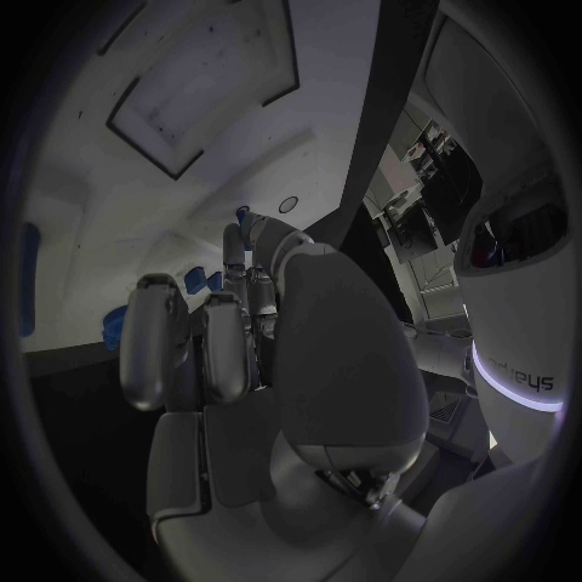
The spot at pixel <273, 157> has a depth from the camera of 10 centimeters.
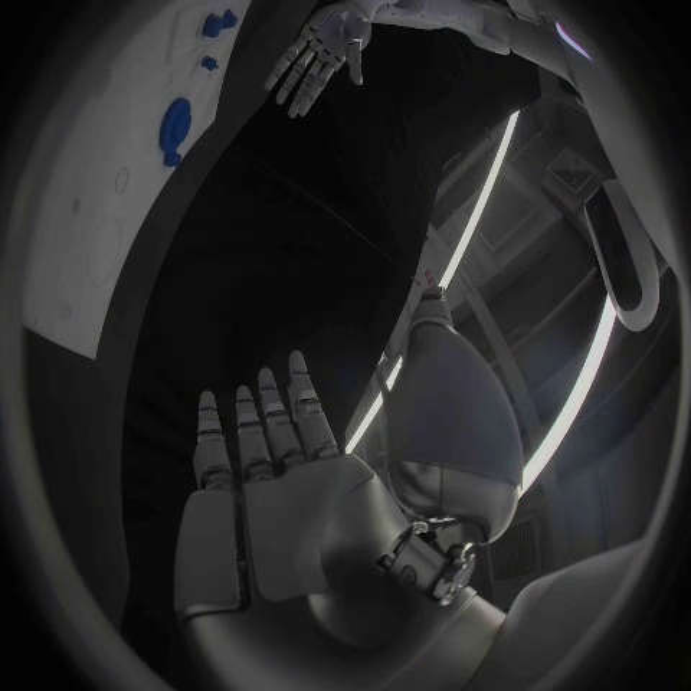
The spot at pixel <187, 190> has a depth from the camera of 28 centimeters.
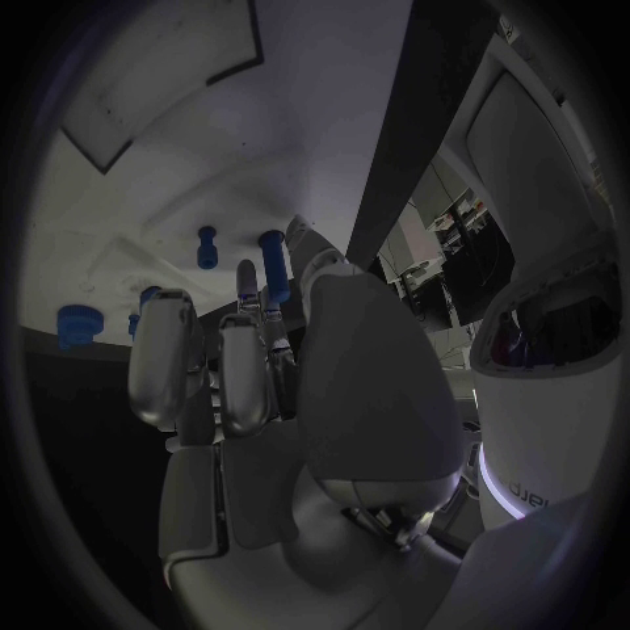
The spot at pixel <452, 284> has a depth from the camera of 91 centimeters.
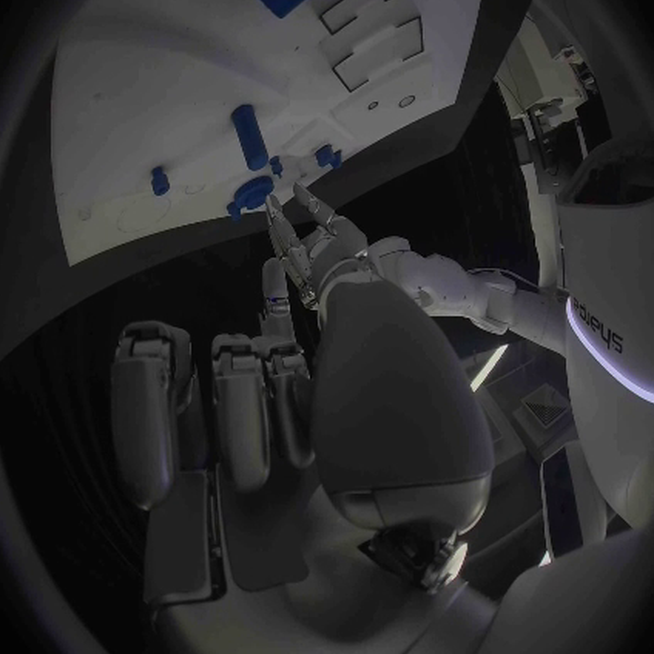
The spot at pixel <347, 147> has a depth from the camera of 27 centimeters.
